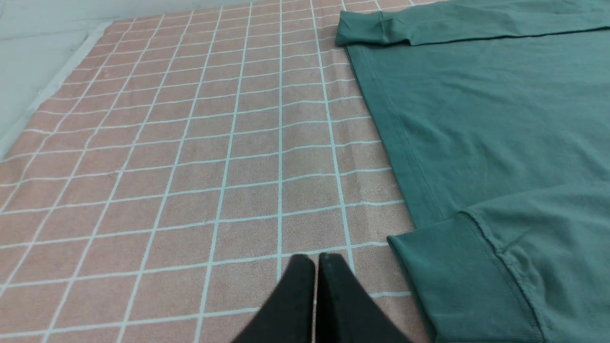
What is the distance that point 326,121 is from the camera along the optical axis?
0.415 metres

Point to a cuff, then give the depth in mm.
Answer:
[457, 276], 263 mm

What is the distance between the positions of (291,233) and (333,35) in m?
0.344

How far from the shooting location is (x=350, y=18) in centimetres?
54.5

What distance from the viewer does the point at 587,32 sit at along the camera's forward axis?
1.554ft

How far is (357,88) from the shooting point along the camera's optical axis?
0.456 m

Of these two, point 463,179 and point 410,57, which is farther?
point 410,57

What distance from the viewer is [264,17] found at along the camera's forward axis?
0.627 m

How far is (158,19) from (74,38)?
123 millimetres

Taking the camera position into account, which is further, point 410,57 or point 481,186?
point 410,57

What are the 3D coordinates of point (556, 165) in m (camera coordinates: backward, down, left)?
(-0.328, -0.009, -0.188)

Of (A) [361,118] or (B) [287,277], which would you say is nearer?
(B) [287,277]

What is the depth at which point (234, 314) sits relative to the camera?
0.863ft

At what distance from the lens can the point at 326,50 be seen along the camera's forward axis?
53.2 centimetres

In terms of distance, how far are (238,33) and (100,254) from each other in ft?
1.257

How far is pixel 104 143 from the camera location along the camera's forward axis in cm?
41.1

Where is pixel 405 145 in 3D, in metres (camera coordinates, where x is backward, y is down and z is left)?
(-0.369, -0.027, -0.084)

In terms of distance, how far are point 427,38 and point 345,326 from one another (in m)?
0.486
